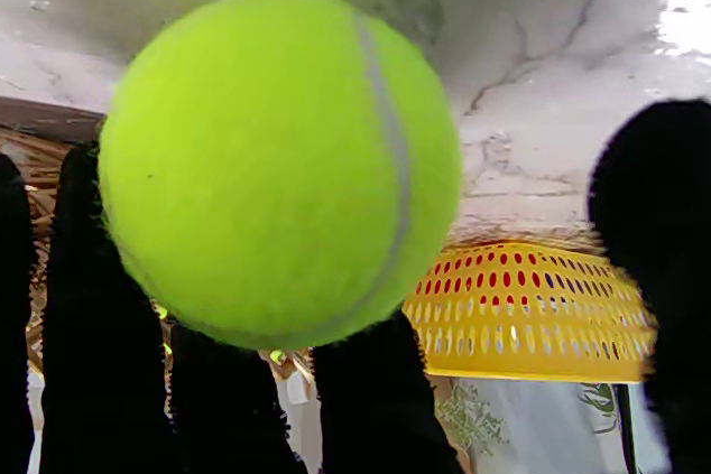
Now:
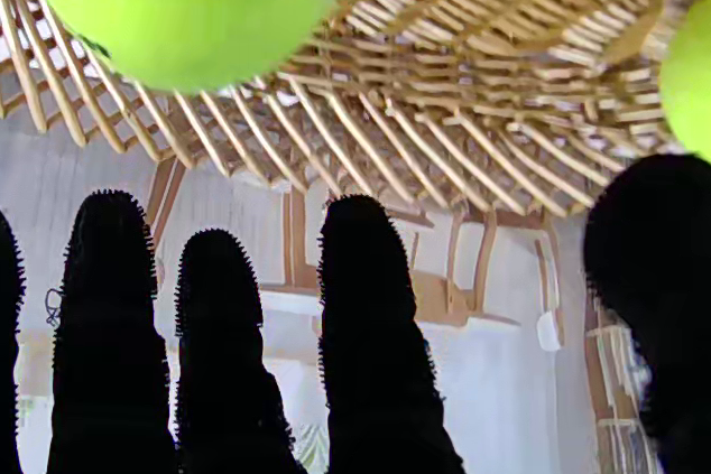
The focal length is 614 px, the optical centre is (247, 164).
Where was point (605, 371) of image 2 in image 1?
hidden
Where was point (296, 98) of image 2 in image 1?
out of view
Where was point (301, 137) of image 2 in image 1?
out of view
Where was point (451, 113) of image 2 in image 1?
hidden
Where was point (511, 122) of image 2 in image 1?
hidden
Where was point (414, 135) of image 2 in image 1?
hidden
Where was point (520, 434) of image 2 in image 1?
out of view
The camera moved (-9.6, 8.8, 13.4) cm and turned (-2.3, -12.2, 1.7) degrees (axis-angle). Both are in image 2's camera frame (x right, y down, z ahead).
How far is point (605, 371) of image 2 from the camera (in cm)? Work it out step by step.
Match in image 1: hidden, so can't triangulate
Estimated depth: about 81.2 cm
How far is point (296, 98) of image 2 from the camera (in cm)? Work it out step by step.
Match in image 1: out of view, so can't triangulate
Estimated depth: about 23.8 cm
